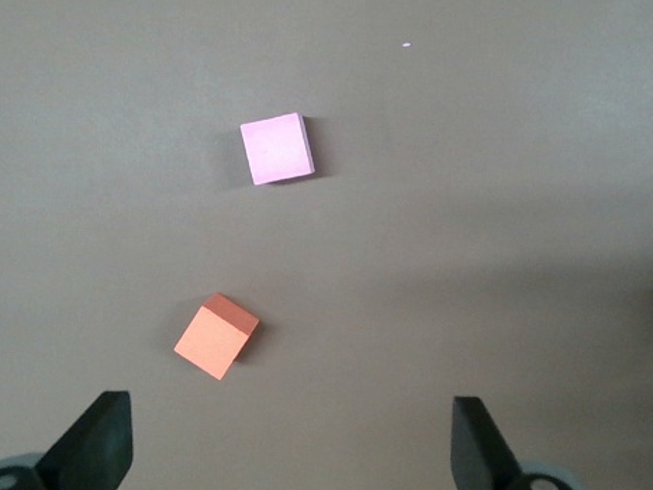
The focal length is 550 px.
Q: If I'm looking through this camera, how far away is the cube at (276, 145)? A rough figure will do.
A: 55 cm.
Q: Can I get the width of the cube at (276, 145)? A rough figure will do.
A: 6 cm.
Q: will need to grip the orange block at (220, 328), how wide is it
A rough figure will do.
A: 6 cm.
